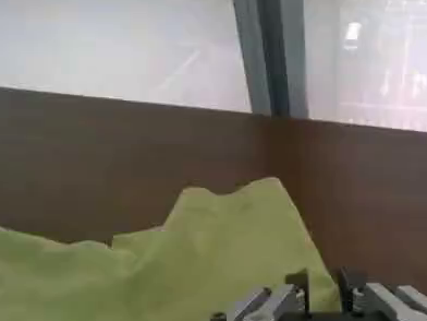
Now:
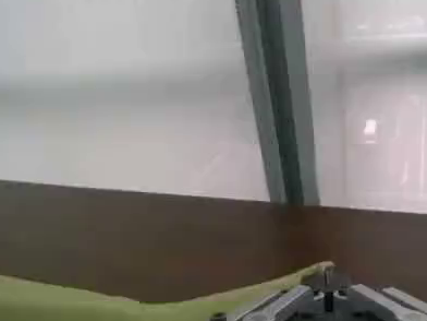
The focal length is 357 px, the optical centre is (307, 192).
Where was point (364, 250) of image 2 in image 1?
[370, 179]
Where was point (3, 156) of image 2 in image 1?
out of view
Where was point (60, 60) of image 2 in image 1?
out of view
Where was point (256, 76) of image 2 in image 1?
out of view
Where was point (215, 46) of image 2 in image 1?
out of view
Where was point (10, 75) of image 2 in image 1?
out of view
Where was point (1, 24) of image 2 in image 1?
out of view
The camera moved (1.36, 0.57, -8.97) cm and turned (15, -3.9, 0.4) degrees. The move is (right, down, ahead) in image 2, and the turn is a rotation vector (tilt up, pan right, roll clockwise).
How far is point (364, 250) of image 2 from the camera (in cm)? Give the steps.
Match in image 1: (370, 179)
Lens distortion: small
Corrected for the turn = (370, 179) rotated by (-15, 3.9, -0.4) degrees = (398, 274)
Parallax in x = 398 - 364 = 34 px
Pixels from centre = 398 - 307 = 91 px
Depth = (focal length · move right - pixels from centre · move ahead) / parallax = (357 · 1.36 - 91 · (-8.97)) / 34 = (485.52 - (-816.27)) / 34 = 1301.79 / 34 = 38.3 cm
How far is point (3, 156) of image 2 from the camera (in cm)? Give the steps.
Match in image 1: out of view, so can't triangulate
Depth ≈ 82.3 cm
